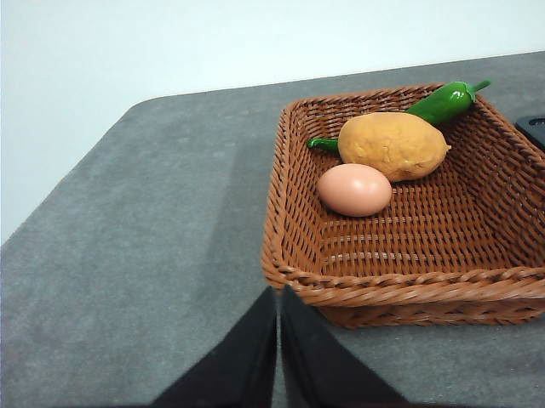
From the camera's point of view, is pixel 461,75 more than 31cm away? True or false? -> True
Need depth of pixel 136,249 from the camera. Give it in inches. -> 13.4
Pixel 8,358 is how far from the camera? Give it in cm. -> 25.8
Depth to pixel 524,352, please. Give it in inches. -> 8.6
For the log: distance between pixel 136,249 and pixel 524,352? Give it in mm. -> 294
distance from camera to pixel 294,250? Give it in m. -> 0.249
